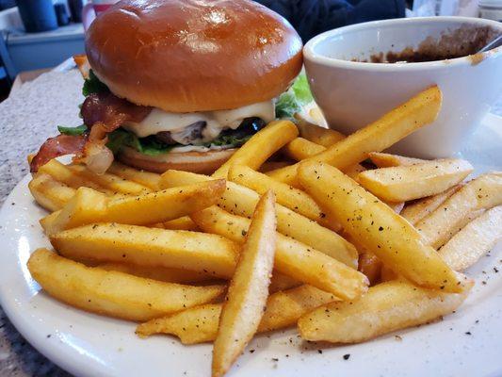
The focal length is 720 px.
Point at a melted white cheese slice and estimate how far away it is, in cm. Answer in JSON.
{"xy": [207, 117], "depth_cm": 37.2}
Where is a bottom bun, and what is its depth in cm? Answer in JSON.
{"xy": [177, 160], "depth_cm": 37.2}
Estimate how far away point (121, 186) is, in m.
0.344
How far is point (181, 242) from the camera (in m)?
0.278
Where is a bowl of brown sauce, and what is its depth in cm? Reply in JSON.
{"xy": [407, 72], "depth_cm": 33.0}
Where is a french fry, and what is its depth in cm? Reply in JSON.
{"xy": [209, 315], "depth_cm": 26.8}
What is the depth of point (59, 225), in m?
0.300
